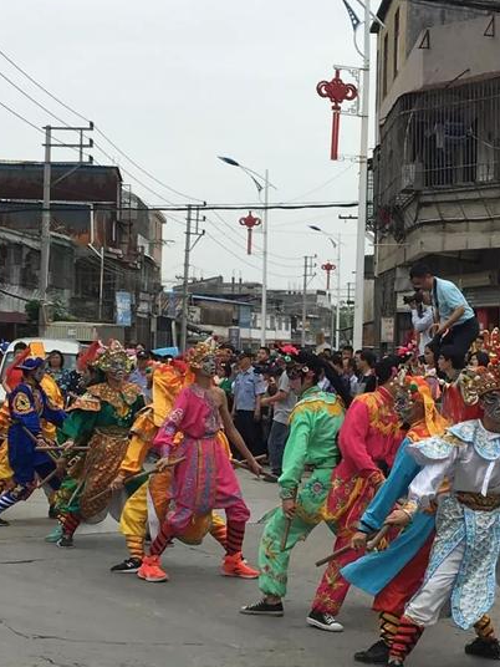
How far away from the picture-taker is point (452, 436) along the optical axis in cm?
618

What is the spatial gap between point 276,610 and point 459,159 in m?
17.9

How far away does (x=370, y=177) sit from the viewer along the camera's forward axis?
33243 mm

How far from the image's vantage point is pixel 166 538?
29.7ft

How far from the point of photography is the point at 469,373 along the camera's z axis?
631 centimetres

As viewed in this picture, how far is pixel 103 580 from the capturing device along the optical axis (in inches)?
348

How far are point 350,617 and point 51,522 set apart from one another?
16.0 feet

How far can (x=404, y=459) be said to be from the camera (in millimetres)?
6581

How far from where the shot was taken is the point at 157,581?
349 inches

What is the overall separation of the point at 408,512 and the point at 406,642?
72 centimetres

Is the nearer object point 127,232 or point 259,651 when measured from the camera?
point 259,651

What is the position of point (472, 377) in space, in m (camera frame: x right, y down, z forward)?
(1.19, 0.24, 6.27)

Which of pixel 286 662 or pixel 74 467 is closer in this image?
pixel 286 662

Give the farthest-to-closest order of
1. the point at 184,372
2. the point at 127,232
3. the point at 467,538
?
the point at 127,232 → the point at 184,372 → the point at 467,538

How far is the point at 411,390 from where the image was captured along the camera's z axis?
23.6 ft

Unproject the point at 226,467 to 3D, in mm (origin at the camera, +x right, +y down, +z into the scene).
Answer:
(-177, 1032, 9105)

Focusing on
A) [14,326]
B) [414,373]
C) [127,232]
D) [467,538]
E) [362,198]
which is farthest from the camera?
[127,232]

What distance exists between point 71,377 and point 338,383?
11332 millimetres

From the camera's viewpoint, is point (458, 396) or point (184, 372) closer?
point (458, 396)

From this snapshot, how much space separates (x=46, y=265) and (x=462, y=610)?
114 feet

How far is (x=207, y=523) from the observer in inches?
361

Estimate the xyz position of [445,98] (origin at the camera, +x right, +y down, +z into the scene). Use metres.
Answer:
(4.14, -4.96, 24.93)

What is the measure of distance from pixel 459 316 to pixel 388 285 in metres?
22.0
